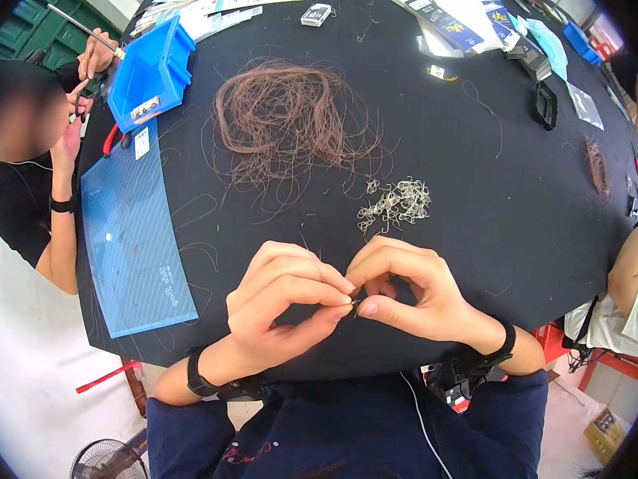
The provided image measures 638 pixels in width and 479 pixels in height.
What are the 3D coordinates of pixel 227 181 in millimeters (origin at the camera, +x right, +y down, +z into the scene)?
(-110, -71, 275)

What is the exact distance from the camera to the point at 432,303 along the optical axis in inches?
6.30

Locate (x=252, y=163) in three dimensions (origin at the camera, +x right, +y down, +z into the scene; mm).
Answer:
(-79, -90, 273)

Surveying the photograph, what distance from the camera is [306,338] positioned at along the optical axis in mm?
157

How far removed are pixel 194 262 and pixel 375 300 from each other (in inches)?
8.96

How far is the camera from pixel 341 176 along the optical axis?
26.7 cm

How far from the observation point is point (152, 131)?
0.941 ft

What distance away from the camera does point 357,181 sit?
10.50 inches

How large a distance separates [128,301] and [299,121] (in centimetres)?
35.9

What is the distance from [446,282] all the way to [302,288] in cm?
10.2

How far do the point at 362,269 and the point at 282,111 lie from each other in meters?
0.22

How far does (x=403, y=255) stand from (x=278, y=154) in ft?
0.62

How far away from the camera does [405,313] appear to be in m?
0.16

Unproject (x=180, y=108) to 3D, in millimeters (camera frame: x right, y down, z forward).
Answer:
(-204, -197, 284)

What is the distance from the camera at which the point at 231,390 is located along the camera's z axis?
0.23 metres

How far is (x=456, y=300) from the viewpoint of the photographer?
161 mm

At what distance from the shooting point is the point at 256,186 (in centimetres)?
27.0
